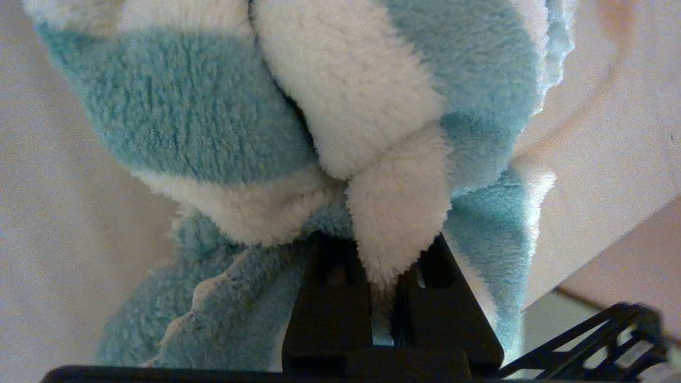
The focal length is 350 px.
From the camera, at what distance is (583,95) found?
24.5 centimetres

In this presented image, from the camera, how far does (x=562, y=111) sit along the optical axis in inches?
9.55

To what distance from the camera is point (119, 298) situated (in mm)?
149

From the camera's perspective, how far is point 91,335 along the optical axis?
147 mm
